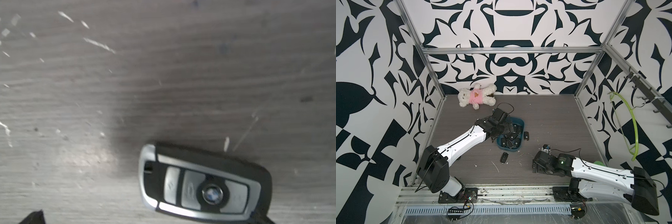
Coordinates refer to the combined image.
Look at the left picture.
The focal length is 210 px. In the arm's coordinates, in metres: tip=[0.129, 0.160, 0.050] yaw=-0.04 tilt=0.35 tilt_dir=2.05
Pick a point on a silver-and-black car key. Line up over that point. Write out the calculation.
Silver-and-black car key: pixel (205, 192)
Where the gripper would land: (163, 185)
Error right in the picture ≈ 0.025 m
Error up in the picture ≈ -0.001 m
Picture right, in the arm's axes = (cos(yaw), sin(yaw)) = (cos(-0.04), sin(-0.04)) = (0.999, -0.040)
Picture up, in the arm's axes = (-sin(yaw), cos(yaw)) = (0.040, 0.999)
Move = error right × picture right + error up × picture up = 0.025 × (0.999, -0.040) + (-0.001) × (0.040, 0.999) = (0.025, -0.002) m
Target = tip + move = (0.129, 0.160) + (0.025, -0.002) = (0.154, 0.158) m
Length of the move = √(0.025² + (-0.002)²) = 0.025 m
Lined up before the move (within 0.02 m)? 0.025 ≥ 0.02, so no
